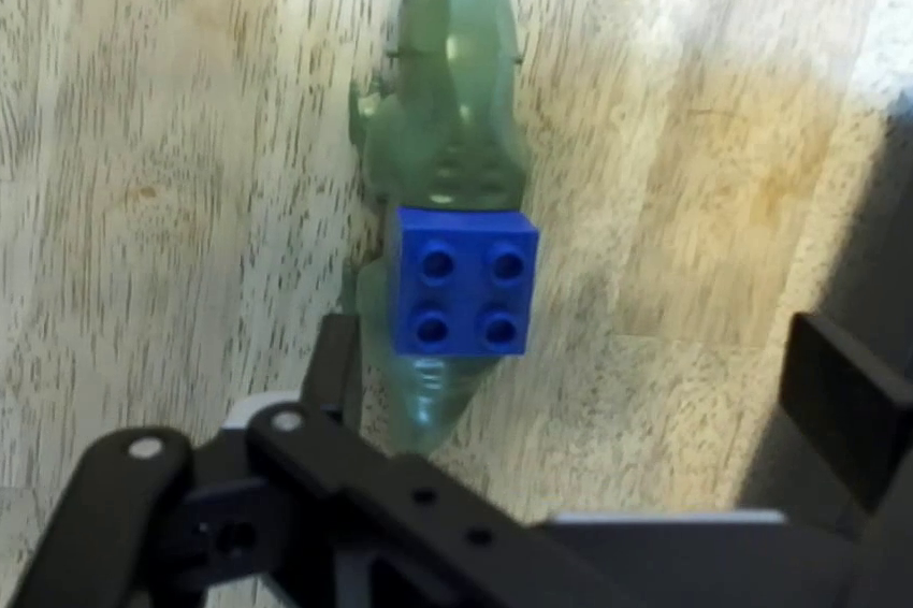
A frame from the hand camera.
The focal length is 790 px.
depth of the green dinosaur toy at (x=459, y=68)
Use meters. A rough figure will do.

Roughly 0.19 meters.

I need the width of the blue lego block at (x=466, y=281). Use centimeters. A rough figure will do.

Around 4 centimeters, I'd say.

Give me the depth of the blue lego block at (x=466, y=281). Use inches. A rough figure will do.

Depth: 8 inches.

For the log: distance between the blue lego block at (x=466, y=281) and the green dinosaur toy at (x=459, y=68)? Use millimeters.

Roughly 53 millimeters.

